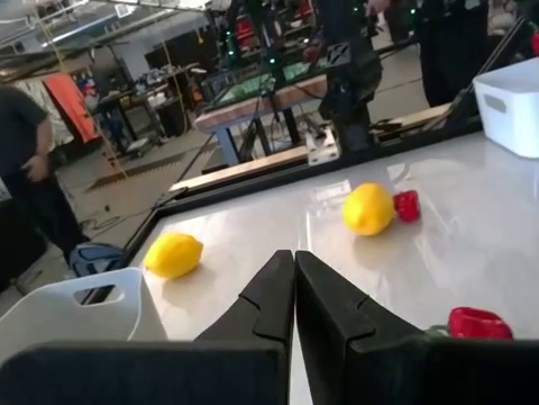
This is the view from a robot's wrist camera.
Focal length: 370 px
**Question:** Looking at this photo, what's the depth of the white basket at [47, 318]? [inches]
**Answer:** about 14.0 inches

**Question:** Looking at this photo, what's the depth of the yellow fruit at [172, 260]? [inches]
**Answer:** about 16.9 inches

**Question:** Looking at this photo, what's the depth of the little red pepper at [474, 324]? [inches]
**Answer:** about 8.9 inches

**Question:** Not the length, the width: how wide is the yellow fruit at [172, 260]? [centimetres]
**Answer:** about 6.4 centimetres

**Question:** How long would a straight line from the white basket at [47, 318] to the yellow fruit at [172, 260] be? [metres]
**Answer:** about 0.137 metres

